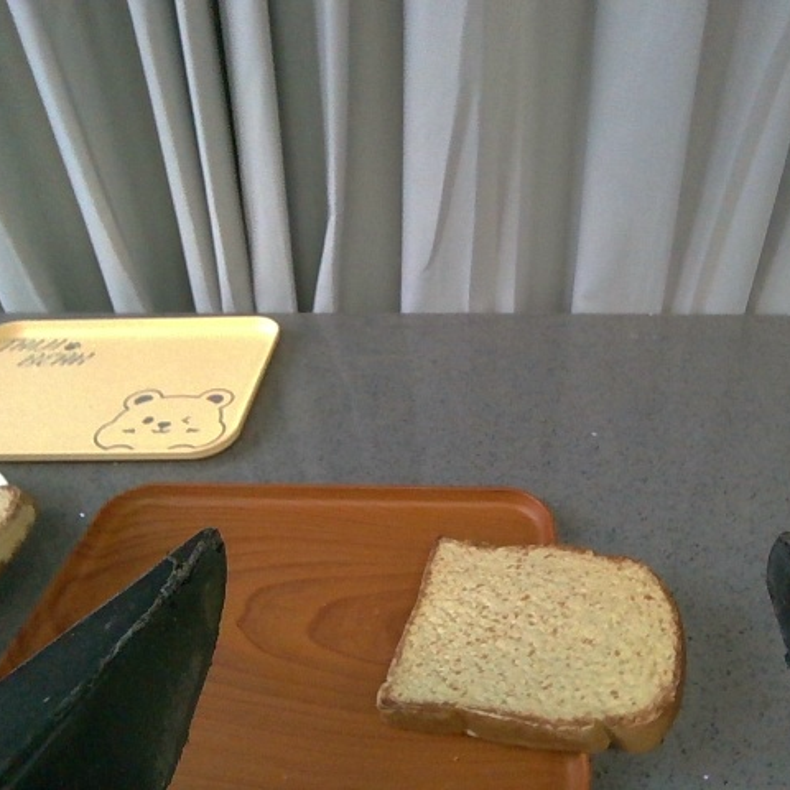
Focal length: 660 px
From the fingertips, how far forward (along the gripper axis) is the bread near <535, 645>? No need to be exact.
15 centimeters
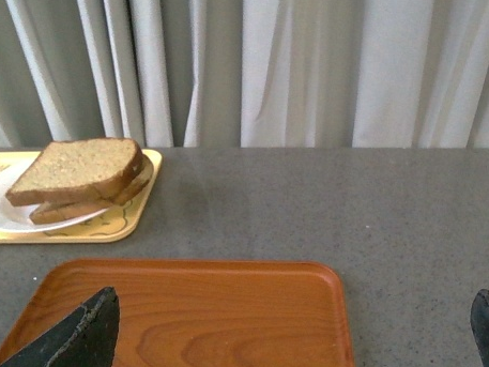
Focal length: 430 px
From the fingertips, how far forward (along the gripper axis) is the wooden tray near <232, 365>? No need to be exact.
17 centimeters
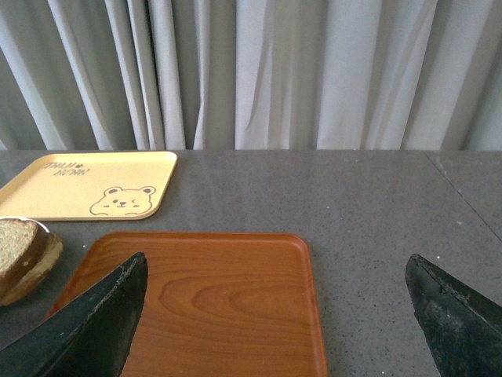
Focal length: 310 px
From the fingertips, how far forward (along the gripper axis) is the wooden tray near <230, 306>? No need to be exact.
17 centimeters
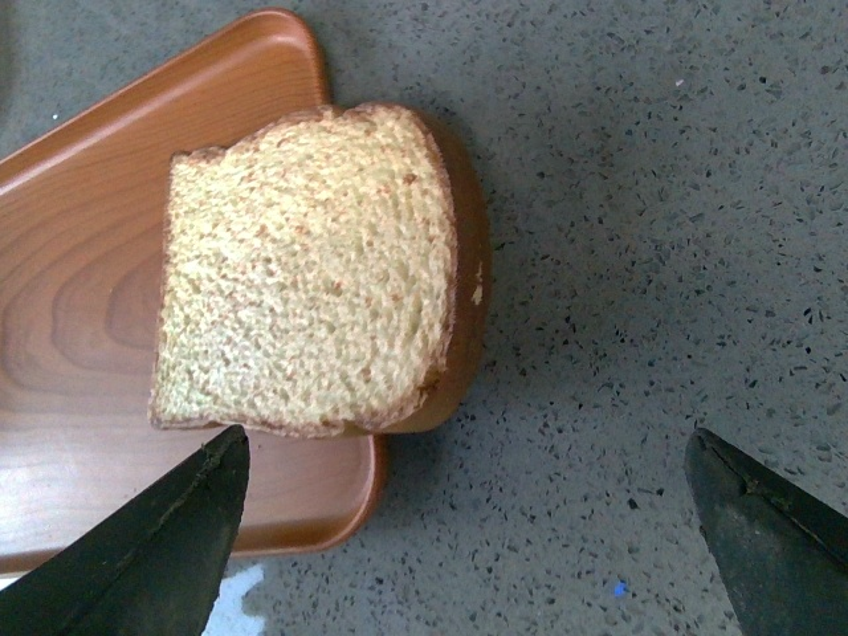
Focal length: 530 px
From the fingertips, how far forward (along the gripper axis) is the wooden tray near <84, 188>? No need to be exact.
20 centimeters
